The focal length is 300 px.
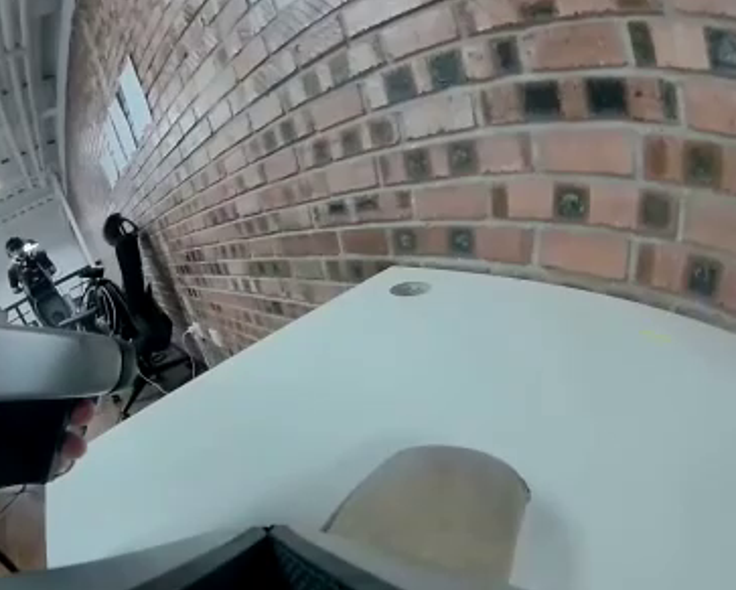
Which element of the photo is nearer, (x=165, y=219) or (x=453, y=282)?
(x=453, y=282)

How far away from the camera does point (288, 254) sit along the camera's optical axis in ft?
2.509

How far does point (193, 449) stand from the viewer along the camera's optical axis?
0.201m

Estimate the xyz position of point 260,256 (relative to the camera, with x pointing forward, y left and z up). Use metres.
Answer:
(0.851, 0.295, 0.118)

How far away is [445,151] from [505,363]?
12.26 inches

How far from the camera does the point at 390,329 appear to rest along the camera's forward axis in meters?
0.357

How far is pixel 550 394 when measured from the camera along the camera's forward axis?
0.233m

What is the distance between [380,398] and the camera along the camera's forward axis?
9.75 inches

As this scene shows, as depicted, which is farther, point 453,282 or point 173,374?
point 173,374

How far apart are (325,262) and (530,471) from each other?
58.4cm

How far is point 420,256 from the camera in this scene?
541mm

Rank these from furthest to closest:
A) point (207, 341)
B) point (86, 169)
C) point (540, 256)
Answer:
point (86, 169) → point (207, 341) → point (540, 256)

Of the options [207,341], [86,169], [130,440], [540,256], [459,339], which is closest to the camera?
[130,440]

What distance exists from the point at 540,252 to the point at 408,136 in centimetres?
24.1

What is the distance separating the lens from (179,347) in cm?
171.8

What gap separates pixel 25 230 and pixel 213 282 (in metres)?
3.187

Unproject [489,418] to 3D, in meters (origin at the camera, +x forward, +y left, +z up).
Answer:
(0.216, -0.092, -0.084)

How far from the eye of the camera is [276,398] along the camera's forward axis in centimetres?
25.8

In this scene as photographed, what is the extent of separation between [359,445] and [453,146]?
40.9 centimetres

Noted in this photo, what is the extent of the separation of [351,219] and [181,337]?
5.443 feet

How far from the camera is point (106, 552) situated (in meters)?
0.104

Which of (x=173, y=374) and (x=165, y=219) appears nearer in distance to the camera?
(x=165, y=219)

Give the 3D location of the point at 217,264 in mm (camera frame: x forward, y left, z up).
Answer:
(1044, 530, 132)
